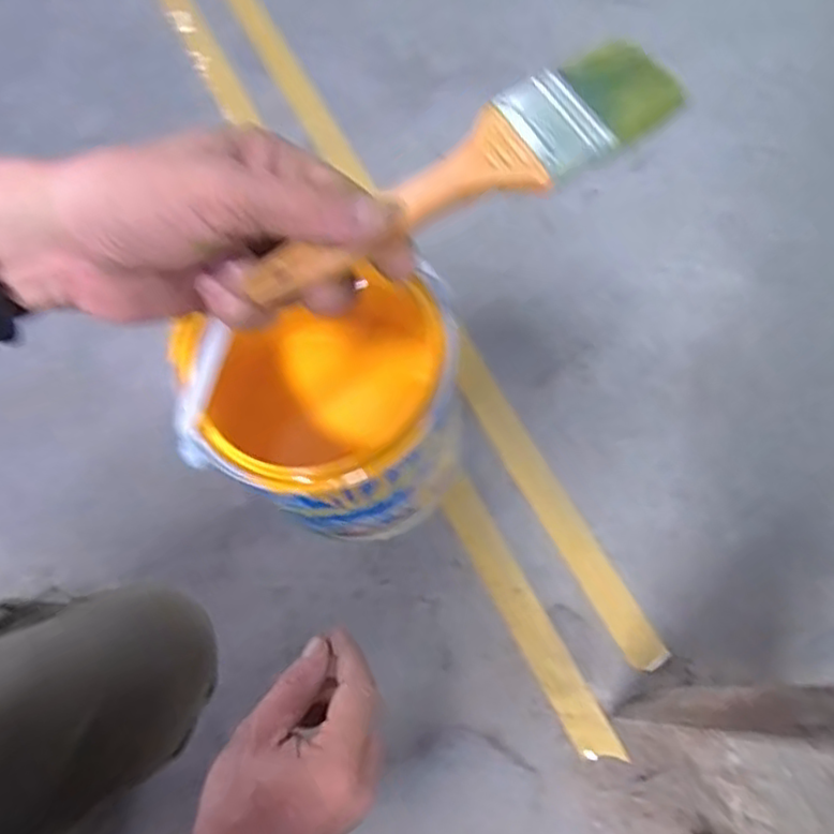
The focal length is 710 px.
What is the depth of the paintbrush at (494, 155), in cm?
27.5
